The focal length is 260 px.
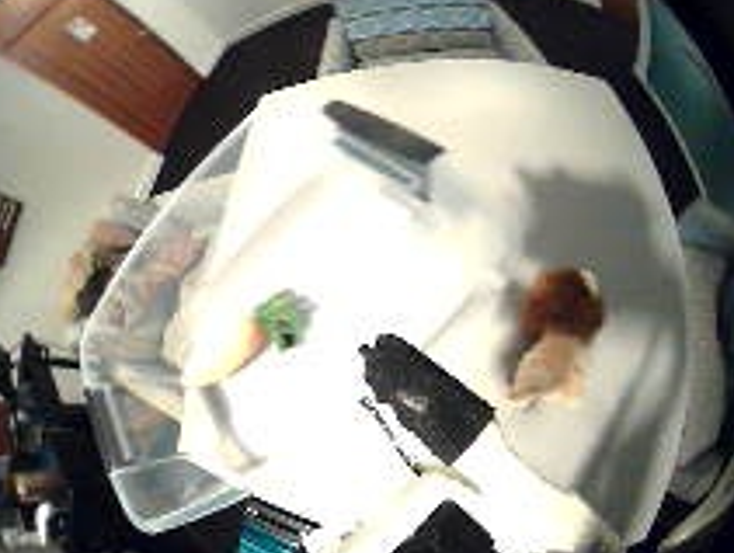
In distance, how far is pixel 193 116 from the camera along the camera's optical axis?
2197 millimetres

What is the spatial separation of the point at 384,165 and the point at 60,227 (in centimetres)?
260.6

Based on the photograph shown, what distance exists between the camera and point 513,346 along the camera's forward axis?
0.299 metres

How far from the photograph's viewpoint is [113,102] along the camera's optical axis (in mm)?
1442

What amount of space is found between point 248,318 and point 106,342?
23.5 cm

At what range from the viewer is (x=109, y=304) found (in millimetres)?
238

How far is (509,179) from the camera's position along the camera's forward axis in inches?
14.37

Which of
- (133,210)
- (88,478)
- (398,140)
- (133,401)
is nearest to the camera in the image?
(398,140)

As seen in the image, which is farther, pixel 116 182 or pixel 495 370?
pixel 116 182

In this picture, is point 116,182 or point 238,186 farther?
point 116,182

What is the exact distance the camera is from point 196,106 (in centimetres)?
226.5

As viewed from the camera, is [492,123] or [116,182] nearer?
[492,123]

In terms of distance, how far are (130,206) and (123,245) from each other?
19.3cm

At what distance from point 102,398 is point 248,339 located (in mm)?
224

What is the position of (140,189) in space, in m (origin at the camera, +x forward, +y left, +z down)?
(1.911, 2.146, -0.959)

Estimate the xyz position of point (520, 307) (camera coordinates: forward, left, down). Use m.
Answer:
(0.311, -0.189, 0.033)

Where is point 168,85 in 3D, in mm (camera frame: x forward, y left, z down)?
(2000, 1988, -2268)

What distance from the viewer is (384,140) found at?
197mm

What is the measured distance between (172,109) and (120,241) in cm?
259.8

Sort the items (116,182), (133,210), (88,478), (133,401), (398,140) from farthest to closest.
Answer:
(116,182), (133,210), (88,478), (133,401), (398,140)

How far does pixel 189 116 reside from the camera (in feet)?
7.305

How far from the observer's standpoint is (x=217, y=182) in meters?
0.266

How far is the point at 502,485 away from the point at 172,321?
0.521 m
